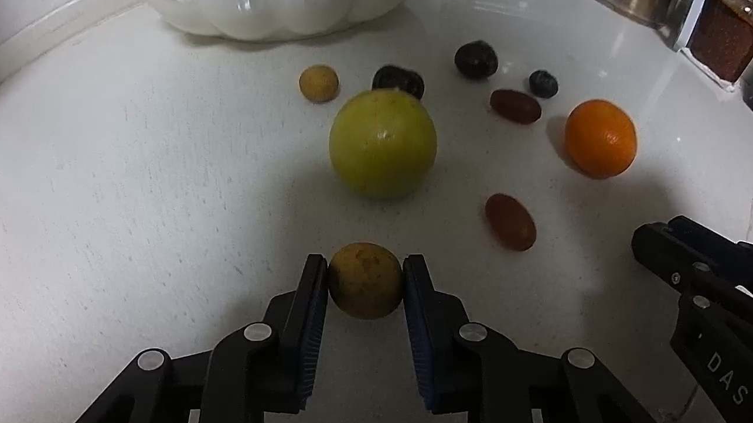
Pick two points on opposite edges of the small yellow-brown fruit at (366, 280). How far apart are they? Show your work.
Physical size ≈ 2.5 cm
Opposite edges: (366, 242), (366, 319)
Size in the image = 319 − 242 = 77 px
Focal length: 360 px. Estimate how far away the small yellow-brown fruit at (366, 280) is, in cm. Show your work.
Distance = focal length × physical size ÷ size in the image = 360 × 2.5 ÷ 77 = 11.7 cm
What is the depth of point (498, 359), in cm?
6.3
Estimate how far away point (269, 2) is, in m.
0.194
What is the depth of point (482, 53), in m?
0.218
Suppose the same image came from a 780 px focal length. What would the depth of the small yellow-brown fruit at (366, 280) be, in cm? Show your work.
Distance = focal length × physical size ÷ size in the image = 780 × 2.5 ÷ 77 = 25.3 cm
